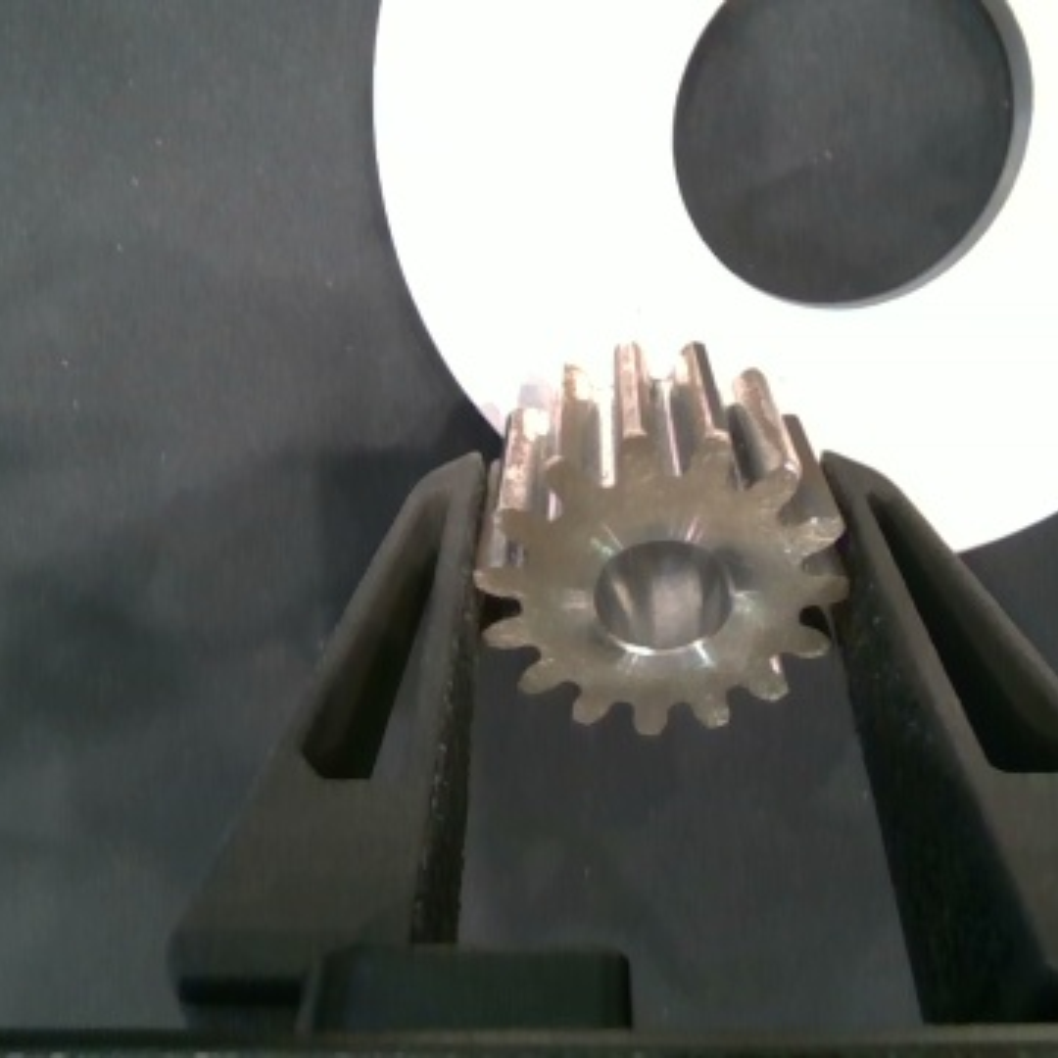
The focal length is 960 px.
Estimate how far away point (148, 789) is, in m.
0.195
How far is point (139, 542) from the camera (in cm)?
17.5
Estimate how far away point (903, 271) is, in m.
0.146
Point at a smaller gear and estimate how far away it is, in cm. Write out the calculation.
Location: (656, 577)
Edge pixels: (483, 539), (836, 539)
Size in the image = 836 − 483 = 353 px
Actual size ≈ 3.8 cm
Distance from the camera = focal length × actual size ÷ size in the image = 960 × 3.8 ÷ 353 = 10.3 cm
